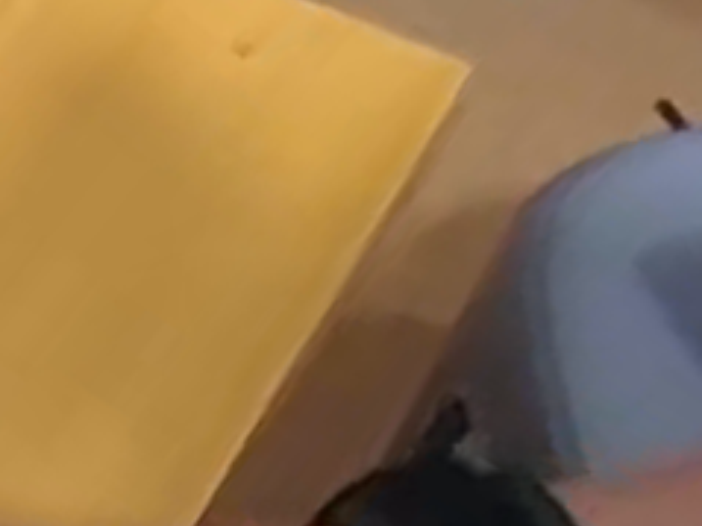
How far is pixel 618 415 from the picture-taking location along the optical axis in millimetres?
767

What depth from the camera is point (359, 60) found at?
54.1 centimetres

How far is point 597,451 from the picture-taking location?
0.77 meters

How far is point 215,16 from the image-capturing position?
0.54m

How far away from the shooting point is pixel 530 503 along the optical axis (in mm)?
351

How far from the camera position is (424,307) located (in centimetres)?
118.4

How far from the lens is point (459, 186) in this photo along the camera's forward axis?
4.726 feet

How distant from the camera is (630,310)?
755 mm

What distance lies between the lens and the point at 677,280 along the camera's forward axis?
2.488 ft
